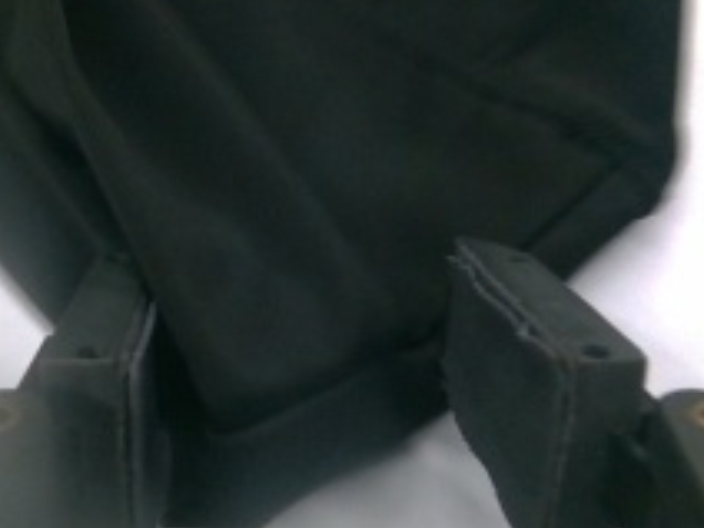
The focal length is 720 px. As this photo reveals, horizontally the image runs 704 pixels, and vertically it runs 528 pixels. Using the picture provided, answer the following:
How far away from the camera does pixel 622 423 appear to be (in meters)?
0.07

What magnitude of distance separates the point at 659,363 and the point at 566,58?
54 millimetres

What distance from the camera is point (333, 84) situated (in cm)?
13.0

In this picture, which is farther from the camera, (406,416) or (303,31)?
(303,31)

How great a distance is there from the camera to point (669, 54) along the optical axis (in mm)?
133

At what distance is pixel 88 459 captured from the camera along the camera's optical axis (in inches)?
2.59

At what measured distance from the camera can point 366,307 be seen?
0.10m

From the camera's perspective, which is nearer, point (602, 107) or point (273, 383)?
point (273, 383)

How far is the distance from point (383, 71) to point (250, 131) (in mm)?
31

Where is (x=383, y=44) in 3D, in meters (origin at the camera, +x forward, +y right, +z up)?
(0.136, 0.006, 0.041)

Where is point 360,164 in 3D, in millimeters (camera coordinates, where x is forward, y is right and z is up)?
(119, 1, 16)

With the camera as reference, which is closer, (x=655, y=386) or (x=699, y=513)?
(x=699, y=513)

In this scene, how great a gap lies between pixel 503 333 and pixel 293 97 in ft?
0.21

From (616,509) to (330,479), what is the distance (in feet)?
0.12

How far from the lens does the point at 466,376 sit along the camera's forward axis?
0.292 ft

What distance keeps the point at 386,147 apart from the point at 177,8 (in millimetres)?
50

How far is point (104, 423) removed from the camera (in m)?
0.07

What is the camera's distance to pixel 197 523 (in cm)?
9.1

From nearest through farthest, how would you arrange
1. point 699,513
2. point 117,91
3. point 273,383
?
point 699,513
point 273,383
point 117,91

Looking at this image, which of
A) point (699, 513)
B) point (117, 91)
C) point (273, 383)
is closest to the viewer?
point (699, 513)

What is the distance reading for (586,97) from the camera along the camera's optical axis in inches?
4.96

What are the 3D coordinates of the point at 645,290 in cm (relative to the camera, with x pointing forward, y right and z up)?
(12.7, 4.7, -0.4)

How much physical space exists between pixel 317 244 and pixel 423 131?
3.4 centimetres
